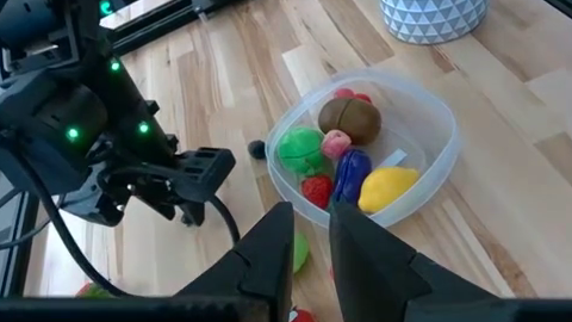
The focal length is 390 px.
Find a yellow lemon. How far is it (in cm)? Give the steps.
Location: (390, 180)
Opposite edges: (373, 171), (395, 198)
Size in pixels = √((395 − 373)² + (198 − 171)²) = 35 px
Real size ≈ 3.1 cm
Distance from the camera = focal length × real size ÷ size in pixels = 390 × 3.1 ÷ 35 = 34.5 cm
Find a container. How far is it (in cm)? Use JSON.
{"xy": [418, 129], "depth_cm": 41.5}
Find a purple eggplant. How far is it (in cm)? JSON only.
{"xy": [355, 167], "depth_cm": 36.6}
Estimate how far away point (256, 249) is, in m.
0.07
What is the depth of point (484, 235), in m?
0.33
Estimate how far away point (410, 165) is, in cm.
39.4
